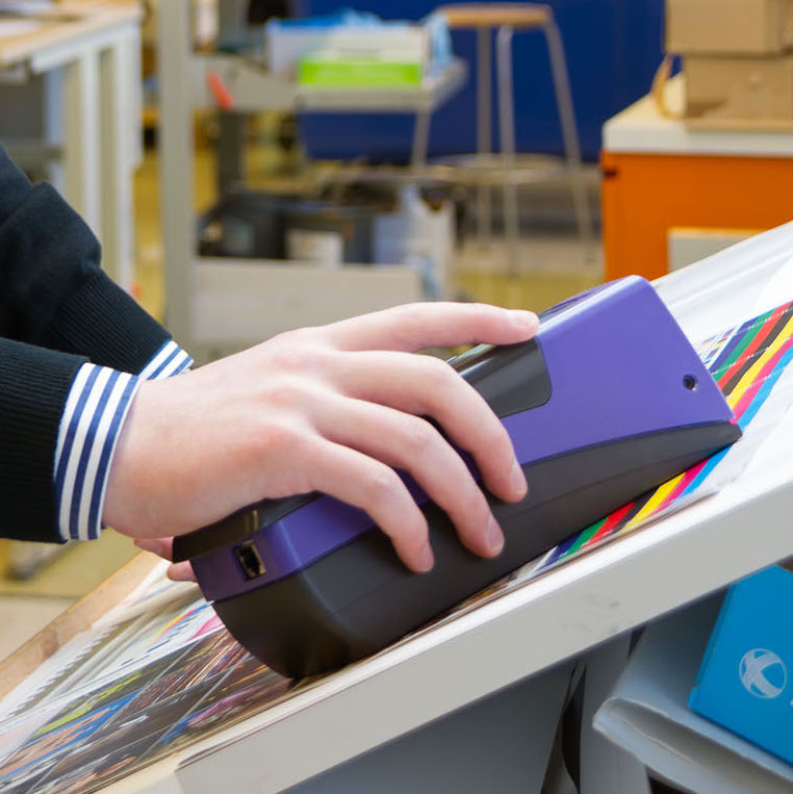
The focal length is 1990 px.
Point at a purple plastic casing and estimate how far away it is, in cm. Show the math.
Location: (584, 409)
Endpoints: (201, 588), (684, 338)
Span in pixels = sqrt((684 - 201)^2 + (588 - 338)^2) = 544 px
True span: about 23.5 cm
Depth = focal length * true span / span in pixels = 1990 * 23.5 / 544 = 86.0 cm
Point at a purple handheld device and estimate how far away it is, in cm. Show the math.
Location: (569, 460)
Endpoints: (232, 631), (694, 352)
Span in pixels = sqrt((694 - 232)^2 + (631 - 352)^2) = 540 px
True span: about 23.0 cm
Depth = focal length * true span / span in pixels = 1990 * 23.0 / 540 = 84.8 cm
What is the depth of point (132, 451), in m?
0.832
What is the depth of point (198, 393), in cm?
84.3
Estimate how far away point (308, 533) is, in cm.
81.5
